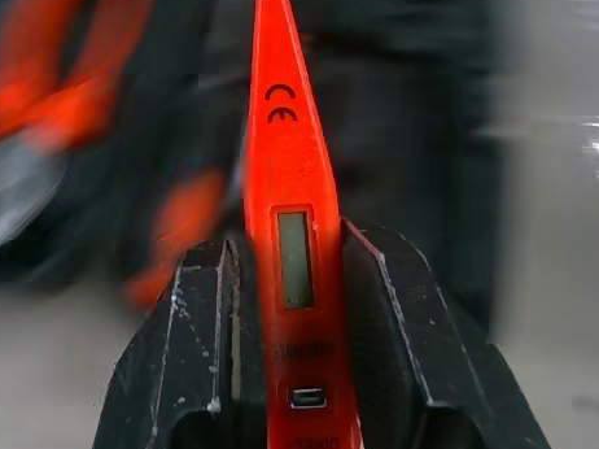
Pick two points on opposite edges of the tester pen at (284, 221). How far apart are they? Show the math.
Physical size ~ 1.7 cm
Edge pixels: (247, 224), (340, 217)
Size in the image = sqrt((340 - 247)**2 + (224 - 217)**2) = 93 px
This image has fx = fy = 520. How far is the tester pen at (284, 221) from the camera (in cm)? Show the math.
Distance from the camera = focal length * physical size / size in the image = 520 * 1.7 / 93 = 9.5 cm
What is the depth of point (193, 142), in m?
0.197
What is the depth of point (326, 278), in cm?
8.8
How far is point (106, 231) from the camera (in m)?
0.183
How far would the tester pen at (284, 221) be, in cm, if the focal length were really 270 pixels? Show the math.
Distance from the camera = focal length * physical size / size in the image = 270 * 1.7 / 93 = 4.9 cm
